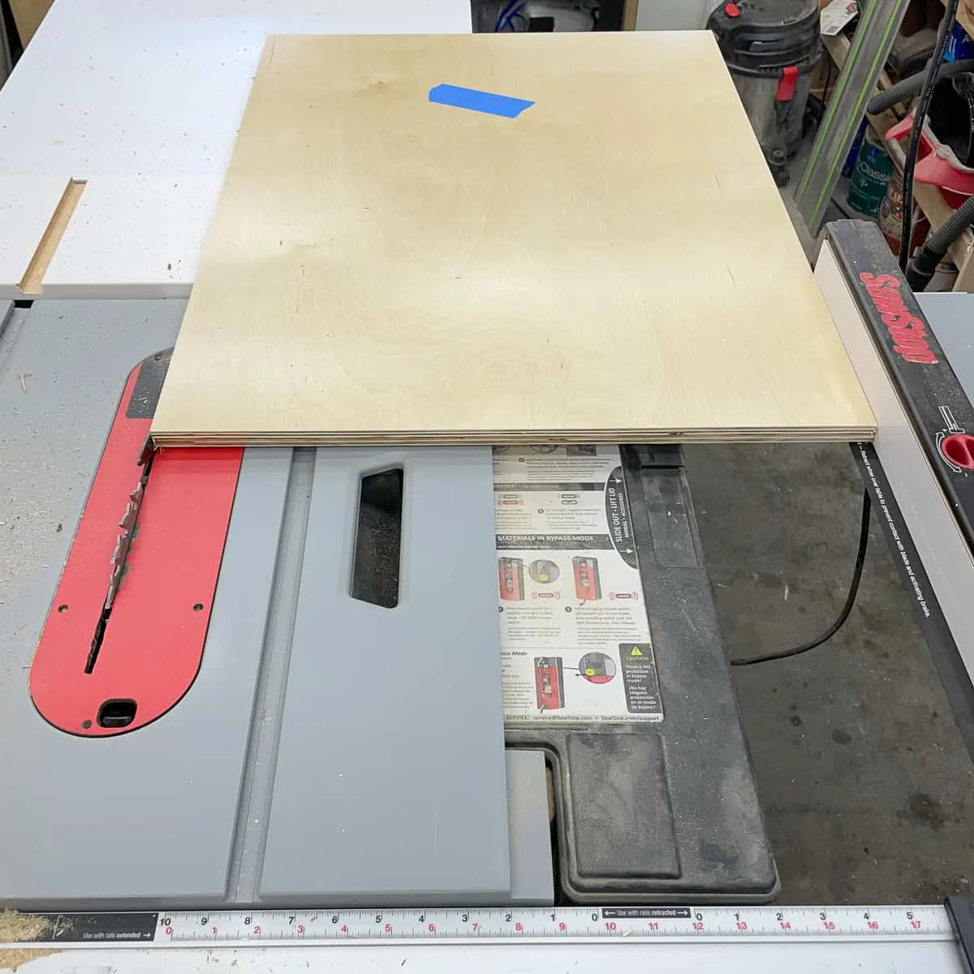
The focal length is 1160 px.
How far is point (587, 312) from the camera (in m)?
0.96
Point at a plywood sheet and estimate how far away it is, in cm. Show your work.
Location: (503, 256)
Endpoints: (206, 247), (805, 266)
Apparent size = √((805 - 206)² + (266 - 247)²) = 599 px
Actual size ≈ 51.3 cm
Depth = focal length × actual size / apparent size = 1160 × 51.3 / 599 = 99.3 cm
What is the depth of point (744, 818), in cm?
74.6
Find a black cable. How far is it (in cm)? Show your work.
Location: (846, 608)
Endpoints: (765, 662), (871, 502)
Apparent size = √((871 - 765)² + (662 - 502)²) = 192 px
Actual size ≈ 19.6 cm
Depth = focal length × actual size / apparent size = 1160 × 19.6 / 192 = 118.4 cm
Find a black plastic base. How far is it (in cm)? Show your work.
Location: (671, 763)
Endpoints: (659, 899), (671, 447)
Apparent size = √((671 - 659)² + (899 - 447)²) = 452 px
Actual size ≈ 29.6 cm
Depth = focal length × actual size / apparent size = 1160 × 29.6 / 452 = 76.0 cm
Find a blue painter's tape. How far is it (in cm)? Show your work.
Location: (478, 101)
Endpoints: (429, 92), (529, 107)
Apparent size = √((529 - 429)² + (107 - 92)²) = 101 px
Actual size ≈ 10.2 cm
Depth = focal length × actual size / apparent size = 1160 × 10.2 / 101 = 117.1 cm
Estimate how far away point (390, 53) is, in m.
1.25
